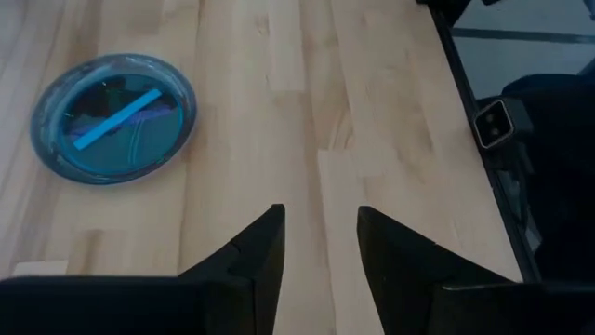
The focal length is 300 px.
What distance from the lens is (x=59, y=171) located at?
28.4 cm

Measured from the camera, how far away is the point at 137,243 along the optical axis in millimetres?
273

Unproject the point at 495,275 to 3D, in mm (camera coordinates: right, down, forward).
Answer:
(41, 22, 63)

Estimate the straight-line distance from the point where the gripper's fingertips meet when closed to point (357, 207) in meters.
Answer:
0.21

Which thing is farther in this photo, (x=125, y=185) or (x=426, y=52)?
(x=426, y=52)

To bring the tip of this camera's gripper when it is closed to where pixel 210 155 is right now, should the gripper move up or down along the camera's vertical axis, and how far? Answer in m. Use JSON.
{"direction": "up", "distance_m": 0.034}

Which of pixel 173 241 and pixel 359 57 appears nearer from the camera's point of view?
pixel 173 241

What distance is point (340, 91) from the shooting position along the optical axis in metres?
0.37

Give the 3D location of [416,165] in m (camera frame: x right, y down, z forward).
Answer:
(0.134, -0.006, 0.343)

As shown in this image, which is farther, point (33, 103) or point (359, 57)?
point (359, 57)

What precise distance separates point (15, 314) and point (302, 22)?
0.44m

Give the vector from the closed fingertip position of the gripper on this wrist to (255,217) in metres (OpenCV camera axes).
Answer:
(-0.054, 0.027, 0.187)

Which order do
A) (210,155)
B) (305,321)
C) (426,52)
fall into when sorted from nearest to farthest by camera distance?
(305,321) → (210,155) → (426,52)

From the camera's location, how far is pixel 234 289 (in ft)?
0.16

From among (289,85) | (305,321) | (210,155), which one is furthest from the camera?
(289,85)

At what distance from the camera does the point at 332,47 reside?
15.81 inches

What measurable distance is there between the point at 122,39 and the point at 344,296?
39.0cm

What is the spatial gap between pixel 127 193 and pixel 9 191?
0.343ft

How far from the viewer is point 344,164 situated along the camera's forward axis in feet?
1.09

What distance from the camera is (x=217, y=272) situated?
6.0cm

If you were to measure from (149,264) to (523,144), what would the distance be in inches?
15.62

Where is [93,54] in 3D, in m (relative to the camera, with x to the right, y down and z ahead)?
(-0.244, -0.137, 0.352)

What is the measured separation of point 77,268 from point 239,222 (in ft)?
0.47

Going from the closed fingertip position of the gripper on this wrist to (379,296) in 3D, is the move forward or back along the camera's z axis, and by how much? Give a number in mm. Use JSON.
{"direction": "back", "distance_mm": 23}

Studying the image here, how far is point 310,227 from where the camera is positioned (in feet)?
0.98

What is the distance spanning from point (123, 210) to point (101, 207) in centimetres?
2.0

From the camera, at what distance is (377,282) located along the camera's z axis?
0.09 metres
